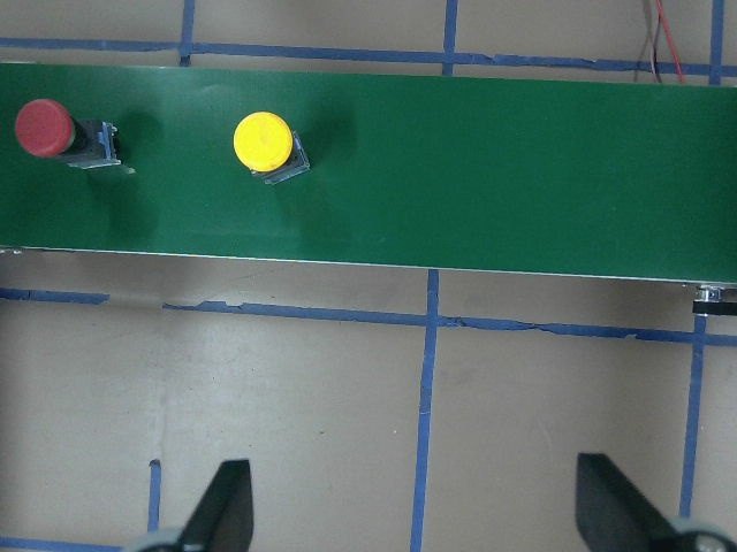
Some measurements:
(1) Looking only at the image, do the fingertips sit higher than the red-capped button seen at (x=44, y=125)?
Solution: no
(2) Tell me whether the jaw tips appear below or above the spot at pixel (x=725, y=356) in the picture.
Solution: below
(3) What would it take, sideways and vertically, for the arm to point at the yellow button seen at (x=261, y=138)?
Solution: left: 3.4 inches, up: 5.2 inches
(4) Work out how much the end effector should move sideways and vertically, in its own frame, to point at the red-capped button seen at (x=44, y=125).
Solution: left: 9.2 inches, up: 5.6 inches
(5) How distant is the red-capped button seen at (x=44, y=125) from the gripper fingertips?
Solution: 13.6 inches
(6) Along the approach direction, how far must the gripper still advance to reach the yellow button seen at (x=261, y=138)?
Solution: 8.5 inches
